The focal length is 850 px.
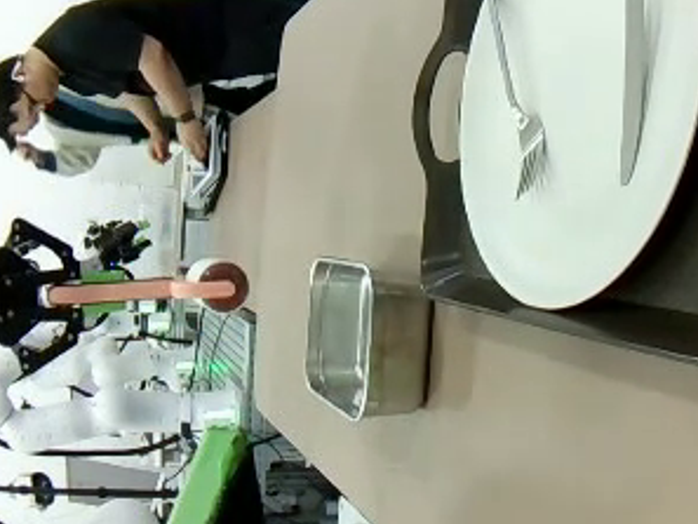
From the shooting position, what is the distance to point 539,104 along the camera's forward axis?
50.3 centimetres

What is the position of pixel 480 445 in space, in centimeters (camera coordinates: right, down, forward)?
(8.9, 12.9, 58.3)

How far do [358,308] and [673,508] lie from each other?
0.464 metres

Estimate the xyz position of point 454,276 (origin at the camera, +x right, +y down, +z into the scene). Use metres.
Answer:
(0.076, 0.010, 0.611)

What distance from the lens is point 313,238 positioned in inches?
40.75

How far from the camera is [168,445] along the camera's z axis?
7.543 feet

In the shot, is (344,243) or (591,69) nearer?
(591,69)

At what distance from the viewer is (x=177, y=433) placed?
2220mm

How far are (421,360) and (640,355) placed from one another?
0.877ft

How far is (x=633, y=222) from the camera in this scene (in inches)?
15.68

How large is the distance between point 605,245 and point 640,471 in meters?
0.118

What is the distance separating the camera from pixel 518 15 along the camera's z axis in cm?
52.7

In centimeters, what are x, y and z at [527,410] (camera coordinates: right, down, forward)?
(11.1, 9.4, 52.6)

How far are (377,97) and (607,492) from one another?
51.7cm

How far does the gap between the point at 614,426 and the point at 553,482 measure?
0.237 ft

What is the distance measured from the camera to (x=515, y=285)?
496 mm

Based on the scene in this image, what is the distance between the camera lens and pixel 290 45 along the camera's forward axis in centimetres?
124.6

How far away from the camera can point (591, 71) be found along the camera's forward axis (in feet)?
1.493

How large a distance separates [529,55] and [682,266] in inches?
7.51
